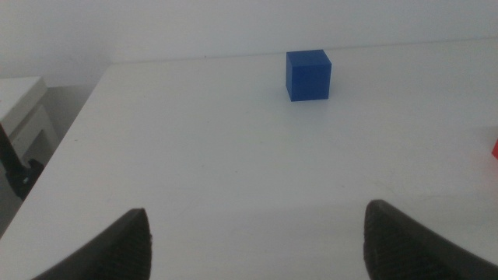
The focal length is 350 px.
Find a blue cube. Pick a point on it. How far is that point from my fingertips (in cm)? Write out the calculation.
Where the fingertips would meet: pixel (260, 231), depth ≈ 11.9 cm
Blue cube: pixel (309, 75), depth ≈ 44.3 cm
Ahead = object depth - fingertip depth = 44.3 - 11.9 = 32.4 cm
Right of the fingertips ≈ 7.2 cm
Down from the fingertips ≈ -11.2 cm
Total distance = √(ahead² + right² + down²) = √(32.4² + 7.2² + (-11.2)²) = 35.0 cm
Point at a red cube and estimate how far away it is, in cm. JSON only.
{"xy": [496, 148], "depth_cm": 35.7}
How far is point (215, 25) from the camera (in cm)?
58.0
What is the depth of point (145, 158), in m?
0.39
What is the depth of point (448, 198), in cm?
31.4
